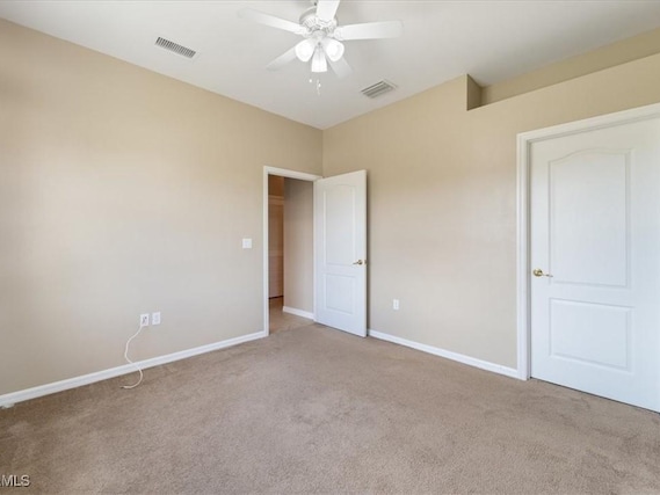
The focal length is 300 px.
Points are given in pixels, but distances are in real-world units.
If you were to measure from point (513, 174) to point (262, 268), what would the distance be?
2823mm

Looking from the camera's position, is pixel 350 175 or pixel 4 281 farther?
pixel 350 175

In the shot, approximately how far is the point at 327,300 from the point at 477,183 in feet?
7.90

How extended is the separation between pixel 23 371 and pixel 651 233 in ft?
15.4

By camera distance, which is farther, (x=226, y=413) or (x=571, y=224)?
(x=571, y=224)

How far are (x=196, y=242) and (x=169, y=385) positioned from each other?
1388 mm

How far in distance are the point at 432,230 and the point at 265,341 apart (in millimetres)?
2323

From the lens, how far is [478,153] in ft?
9.75

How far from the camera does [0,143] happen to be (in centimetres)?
214

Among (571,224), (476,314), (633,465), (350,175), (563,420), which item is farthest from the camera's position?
(350,175)

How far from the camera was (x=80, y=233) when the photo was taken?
247cm

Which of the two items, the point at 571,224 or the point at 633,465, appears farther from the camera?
the point at 571,224

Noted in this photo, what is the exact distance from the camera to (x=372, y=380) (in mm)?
2663

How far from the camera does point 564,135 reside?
2.53 m

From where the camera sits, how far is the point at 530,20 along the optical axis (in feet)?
7.51

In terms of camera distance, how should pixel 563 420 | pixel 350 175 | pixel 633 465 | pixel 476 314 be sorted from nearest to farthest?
pixel 633 465
pixel 563 420
pixel 476 314
pixel 350 175

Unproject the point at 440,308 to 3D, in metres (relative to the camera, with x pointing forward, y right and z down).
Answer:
(3.27, 1.17, 0.65)

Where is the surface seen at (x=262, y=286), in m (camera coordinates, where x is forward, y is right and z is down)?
(3.77, -0.85, 0.49)

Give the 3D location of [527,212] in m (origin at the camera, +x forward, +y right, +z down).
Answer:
(2.71, 1.72, -0.31)

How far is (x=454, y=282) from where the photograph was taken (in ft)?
10.4

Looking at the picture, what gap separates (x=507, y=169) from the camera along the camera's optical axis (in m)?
2.80

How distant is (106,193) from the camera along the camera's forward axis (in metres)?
2.60

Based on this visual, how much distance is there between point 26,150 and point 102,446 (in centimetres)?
220
